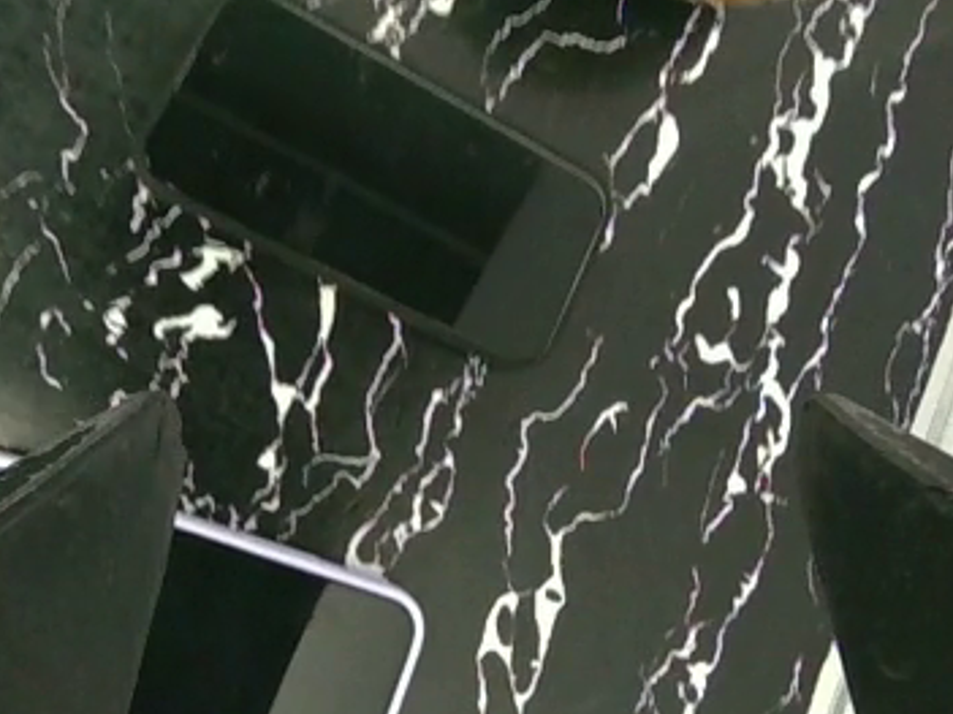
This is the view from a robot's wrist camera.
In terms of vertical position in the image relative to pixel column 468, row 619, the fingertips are further up.
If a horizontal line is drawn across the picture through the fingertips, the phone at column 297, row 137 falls above it.
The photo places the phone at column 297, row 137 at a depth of 33.5 cm.
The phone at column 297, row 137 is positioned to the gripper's left.
